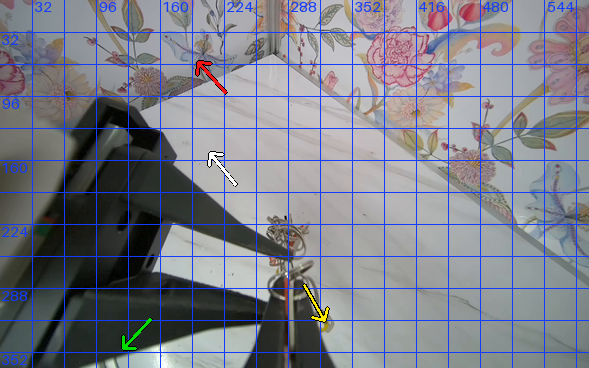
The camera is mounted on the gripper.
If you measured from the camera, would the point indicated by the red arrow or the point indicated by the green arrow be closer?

The point indicated by the green arrow

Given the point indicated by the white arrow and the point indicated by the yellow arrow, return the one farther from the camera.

The point indicated by the white arrow

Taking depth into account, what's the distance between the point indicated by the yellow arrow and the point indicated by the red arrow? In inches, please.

About 29.0 inches

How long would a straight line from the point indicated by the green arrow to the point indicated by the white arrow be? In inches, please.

About 18.8 inches

